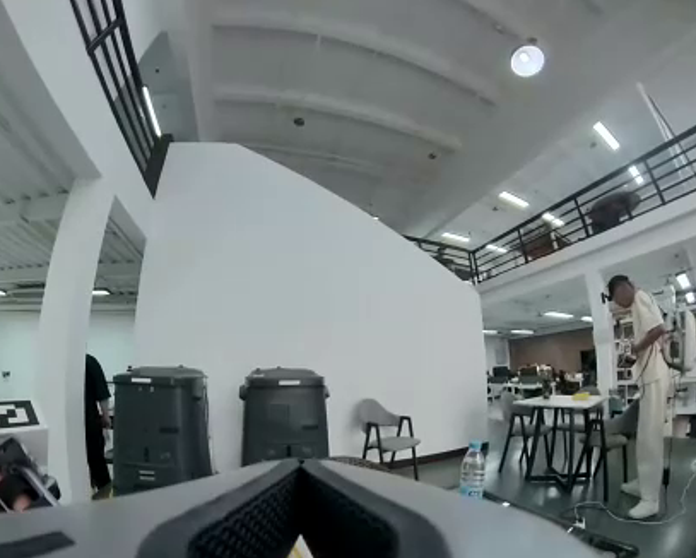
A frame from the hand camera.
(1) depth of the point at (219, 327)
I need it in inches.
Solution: 75.6 in
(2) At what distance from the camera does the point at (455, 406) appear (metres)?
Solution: 2.590 m
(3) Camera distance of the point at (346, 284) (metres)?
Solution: 2.509 m
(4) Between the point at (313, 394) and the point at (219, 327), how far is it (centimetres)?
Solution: 103.0 cm
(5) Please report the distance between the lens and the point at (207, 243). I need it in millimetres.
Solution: 2135 mm
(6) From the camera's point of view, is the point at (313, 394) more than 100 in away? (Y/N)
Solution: N
